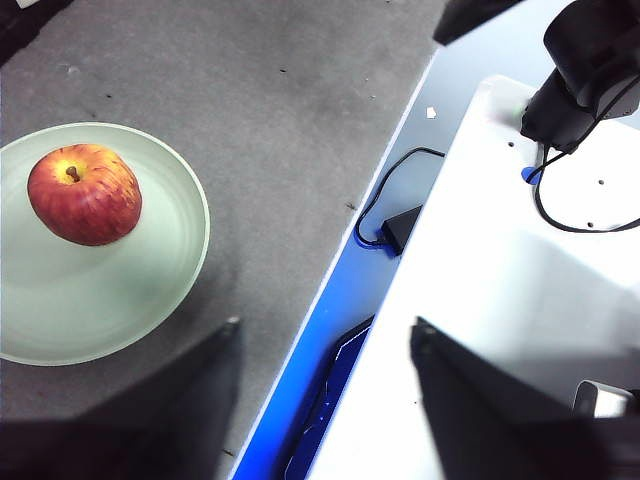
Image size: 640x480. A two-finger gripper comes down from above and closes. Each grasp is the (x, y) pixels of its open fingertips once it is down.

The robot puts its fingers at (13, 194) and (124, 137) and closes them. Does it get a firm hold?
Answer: No

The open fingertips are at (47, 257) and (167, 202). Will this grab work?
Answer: No

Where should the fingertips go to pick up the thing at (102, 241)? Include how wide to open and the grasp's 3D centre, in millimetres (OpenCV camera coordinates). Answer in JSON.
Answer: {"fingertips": [[25, 224], [143, 161]], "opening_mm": 88, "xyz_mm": [-171, -35, 324]}

